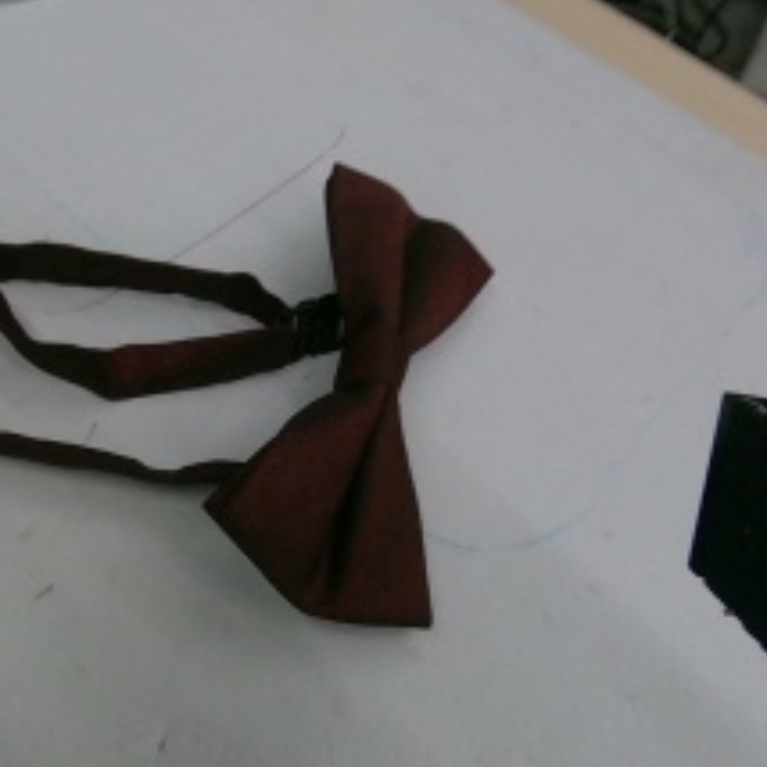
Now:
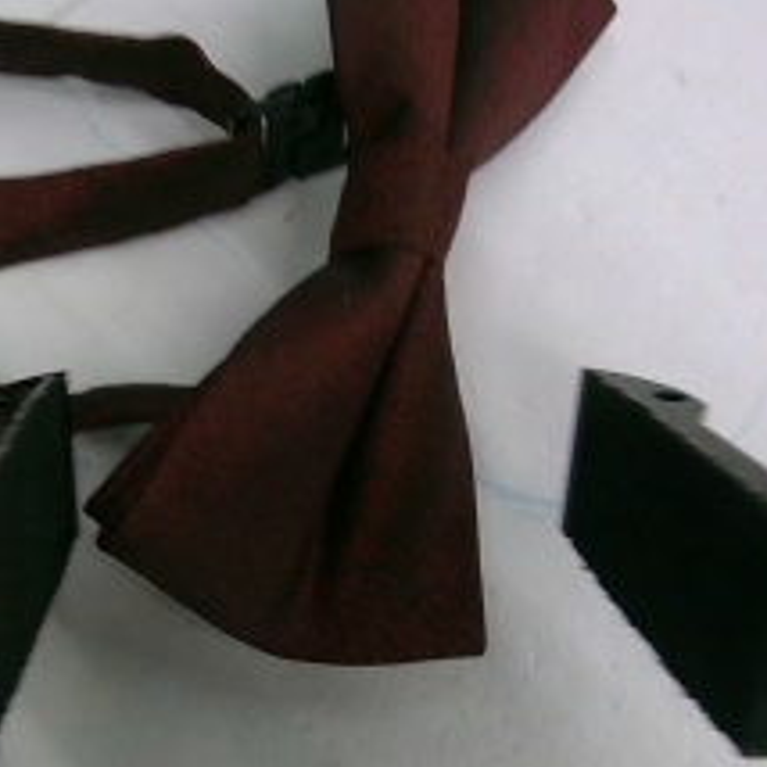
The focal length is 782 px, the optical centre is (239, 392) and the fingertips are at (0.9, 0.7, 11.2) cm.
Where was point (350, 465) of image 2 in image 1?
[349, 500]
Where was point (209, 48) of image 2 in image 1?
[263, 280]
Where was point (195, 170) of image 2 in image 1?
[253, 346]
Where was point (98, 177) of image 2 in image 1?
[198, 345]
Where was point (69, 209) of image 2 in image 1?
[179, 364]
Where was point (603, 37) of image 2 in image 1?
[487, 285]
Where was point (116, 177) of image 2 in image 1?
[208, 346]
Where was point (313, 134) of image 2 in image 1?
[321, 329]
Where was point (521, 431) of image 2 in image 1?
[450, 504]
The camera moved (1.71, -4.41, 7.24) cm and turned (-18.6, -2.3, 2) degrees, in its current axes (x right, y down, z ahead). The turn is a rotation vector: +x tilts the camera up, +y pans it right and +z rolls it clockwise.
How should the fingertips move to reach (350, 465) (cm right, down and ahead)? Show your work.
Match in image 1: (349, 500)
Lens distortion: small
Without the rotation = (349, 500) rotated by (18.6, 2.3, -2) degrees = (382, 239)
Shift in y = 239 - 465 = -226 px
Pixels from centre = 239 - 392 = -153 px
Depth = (focal length * move down - pixels from centre * move ahead) / shift = (782 * (-4.41) - (-153) * 7.24) / (-226) = (-3448.62 - (-1107.72)) / (-226) = -2340.9 / (-226) = 10.4 cm
Right of the camera = (x - centre x) * depth / focal length = (350 - 239) * 10.4 / 782 = 1.5 cm
Down from the camera = (y - centre y) * depth / focal length = (465 - 392) * 10.4 / 782 = 1.0 cm
Offset = (right, down, depth) - fingertips = (1.5, 1.0, 10.4) - (0.9, 0.7, 11.2) = (0.6, 0.3, -0.8) cm
Between the fingers? yes
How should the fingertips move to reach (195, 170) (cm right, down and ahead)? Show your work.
Match in image 1: (253, 346)
Lens distortion: small
Without the rotation = (253, 346) rotated by (18.6, 2.3, -2) degrees = (281, 75)
Shift in y = 75 - 170 = -95 px
Pixels from centre = 75 - 392 = -317 px
Depth = (focal length * move down - pixels from centre * move ahead) / shift = (782 * (-4.41) - (-317) * 7.24) / (-95) = (-3448.62 - (-2295.08)) / (-95) = -1153.54 / (-95) = 12.1 cm
Right of the camera = (x - centre x) * depth / focal length = (195 - 239) * 12.1 / 782 = -0.7 cm
Down from the camera = (y - centre y) * depth / focal length = (170 - 392) * 12.1 / 782 = -3.4 cm
Offset = (right, down, depth) - fingertips = (-0.7, -3.4, 12.1) - (0.9, 0.7, 11.2) = (-1.6, -4.1, 0.9) cm
Between the fingers? no
